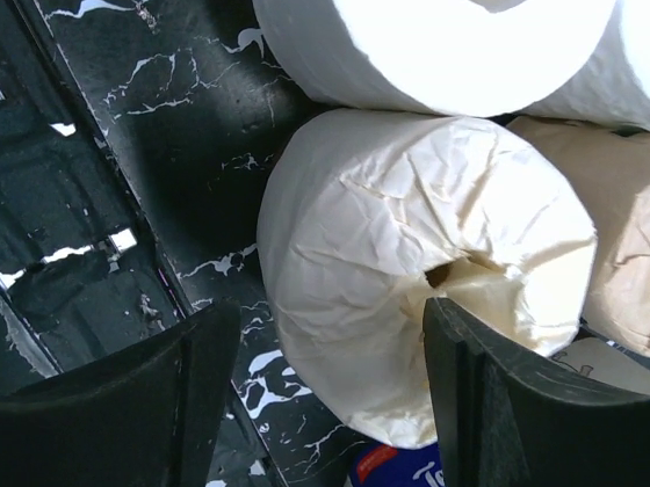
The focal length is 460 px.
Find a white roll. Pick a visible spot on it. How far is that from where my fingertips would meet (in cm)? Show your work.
Where the fingertips would meet: pixel (331, 305), depth ≈ 14.9 cm
White roll: pixel (464, 43), depth ≈ 13.4 cm
Ahead = object depth - fingertip depth = 13.4 - 14.9 = -1.5 cm
Right of the fingertips ≈ 4.0 cm
Down from the fingertips ≈ -7.9 cm
Distance = √(ahead² + right² + down²) = √((-1.5)² + 4.0² + (-7.9)²) = 9.0 cm
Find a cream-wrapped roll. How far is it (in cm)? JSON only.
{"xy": [380, 200], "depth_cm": 12.7}
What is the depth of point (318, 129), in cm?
17.6
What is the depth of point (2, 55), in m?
0.177
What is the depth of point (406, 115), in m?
0.148
